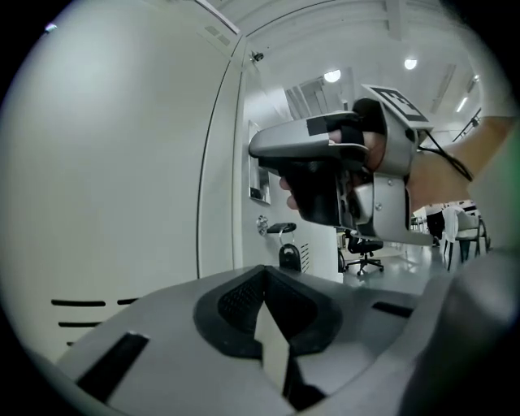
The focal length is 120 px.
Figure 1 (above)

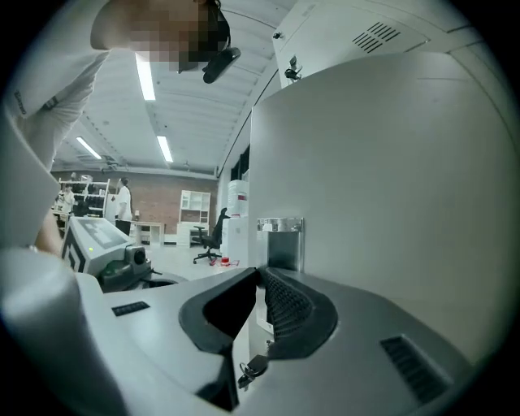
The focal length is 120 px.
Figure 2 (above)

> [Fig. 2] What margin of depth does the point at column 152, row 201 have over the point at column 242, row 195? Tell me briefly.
The gap is 200.9 centimetres.
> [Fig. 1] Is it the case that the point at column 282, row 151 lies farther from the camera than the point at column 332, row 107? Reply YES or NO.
NO
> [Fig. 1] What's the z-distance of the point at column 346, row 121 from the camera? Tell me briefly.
Looks like 7.5 centimetres.
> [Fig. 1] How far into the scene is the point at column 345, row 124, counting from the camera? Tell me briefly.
Maybe 7.6 centimetres.
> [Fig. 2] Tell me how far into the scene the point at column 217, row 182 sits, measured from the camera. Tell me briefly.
About 456.1 centimetres from the camera.
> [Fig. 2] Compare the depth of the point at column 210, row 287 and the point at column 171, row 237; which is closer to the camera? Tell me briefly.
That would be the point at column 210, row 287.
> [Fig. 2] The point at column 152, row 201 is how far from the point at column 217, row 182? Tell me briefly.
roughly 250.2 centimetres
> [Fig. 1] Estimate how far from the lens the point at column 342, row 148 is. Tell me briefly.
Its depth is about 7.8 centimetres.
